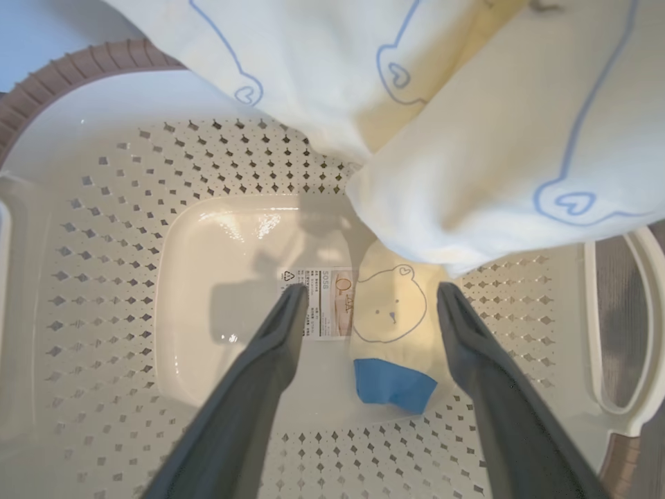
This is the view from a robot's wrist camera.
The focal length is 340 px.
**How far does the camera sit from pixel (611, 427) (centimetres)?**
12.0 centimetres, roughly.

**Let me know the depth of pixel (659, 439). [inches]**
Its depth is about 12.8 inches.

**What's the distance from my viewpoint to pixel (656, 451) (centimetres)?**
It's about 32.4 centimetres away.

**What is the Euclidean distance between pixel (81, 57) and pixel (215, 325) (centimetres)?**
Roughly 18.9 centimetres.

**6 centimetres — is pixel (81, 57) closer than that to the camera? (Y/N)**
N

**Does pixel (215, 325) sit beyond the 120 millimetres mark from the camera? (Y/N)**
Y

